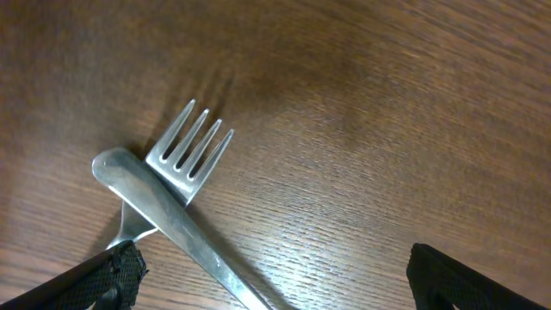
[request] fingertips short of the fork at (179,177) after moving the gripper 4.9 cm forward? Write 1 for yes and 0 for no.
[reply] 0
[request] In the frame, are the jaws right or left of the metal knife handle at (176,225)?
[reply] right
[request] Would the gripper have to move left to line up with the fork at (179,177)? Write 1 for yes and 0 for no.
[reply] 1
[request] Moving forward 5.8 cm, would the gripper's fingertips stop short of the metal knife handle at (176,225)? Write 1 for yes and 0 for no.
[reply] 0
[request] in the picture, is the fork at (179,177) down or up relative to the metal knife handle at (176,225)?
[reply] up
